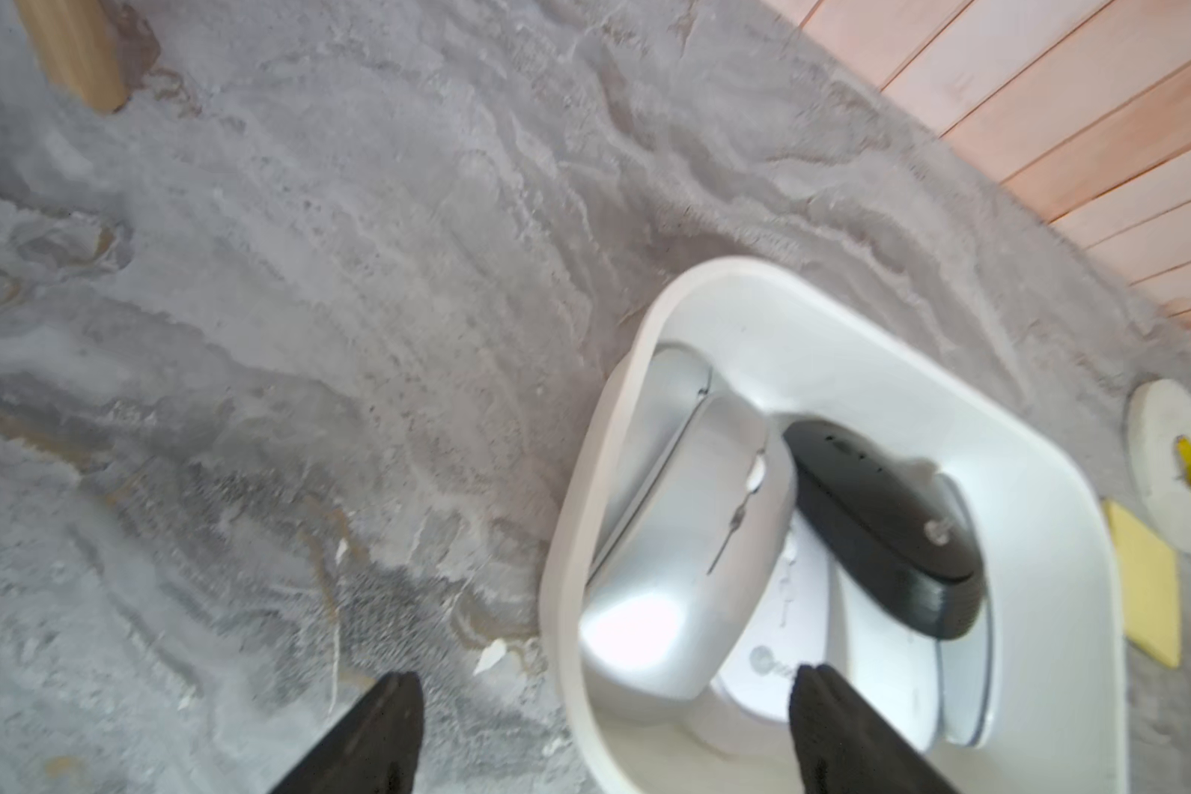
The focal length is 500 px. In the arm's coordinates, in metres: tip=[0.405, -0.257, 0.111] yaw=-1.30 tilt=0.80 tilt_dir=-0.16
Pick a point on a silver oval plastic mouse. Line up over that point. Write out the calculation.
Silver oval plastic mouse: pixel (682, 571)
Where the gripper would land: (503, 614)
Error right in the picture ≈ 0.047 m
Error up in the picture ≈ 0.015 m
Picture right, in the arm's axes = (cos(yaw), sin(yaw)) = (cos(-1.30), sin(-1.30)) = (0.267, -0.964)
Picture up, in the arm's axes = (-sin(yaw), cos(yaw)) = (0.964, 0.267)
Move = error right × picture right + error up × picture up = 0.047 × (0.267, -0.964) + 0.015 × (0.964, 0.267) = (0.027, -0.041) m
New position = tip + move = (0.405, -0.257) + (0.027, -0.041) = (0.432, -0.298) m
Distance to move = √(0.027² + (-0.041)²) = 0.049 m
Already lined up (within 0.02 m)? 0.049 ≥ 0.02, so no
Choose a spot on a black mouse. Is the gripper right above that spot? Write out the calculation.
Black mouse: pixel (901, 544)
Where the gripper would land: (503, 614)
Error right in the picture ≈ 0.137 m
Error up in the picture ≈ 0.022 m
Picture right, in the arm's axes = (cos(yaw), sin(yaw)) = (cos(-1.30), sin(-1.30)) = (0.267, -0.964)
Picture up, in the arm's axes = (-sin(yaw), cos(yaw)) = (0.964, 0.267)
Move = error right × picture right + error up × picture up = 0.137 × (0.267, -0.964) + 0.022 × (0.964, 0.267) = (0.058, -0.126) m
New position = tip + move = (0.405, -0.257) + (0.058, -0.126) = (0.463, -0.383) m
Distance to move = √(0.058² + (-0.126)²) = 0.139 m
Lined up (within 0.02 m)? 0.139 ≥ 0.02, so no
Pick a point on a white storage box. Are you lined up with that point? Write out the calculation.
White storage box: pixel (787, 344)
Where the gripper would land: (503, 614)
Error right in the picture ≈ 0.098 m
Error up in the picture ≈ 0.094 m
Picture right, in the arm's axes = (cos(yaw), sin(yaw)) = (cos(-1.30), sin(-1.30)) = (0.267, -0.964)
Picture up, in the arm's axes = (-sin(yaw), cos(yaw)) = (0.964, 0.267)
Move = error right × picture right + error up × picture up = 0.098 × (0.267, -0.964) + 0.094 × (0.964, 0.267) = (0.117, -0.069) m
New position = tip + move = (0.405, -0.257) + (0.117, -0.069) = (0.522, -0.326) m
Distance to move = √(0.117² + (-0.069)²) = 0.136 m
Lined up (within 0.02 m)? 0.136 ≥ 0.02, so no
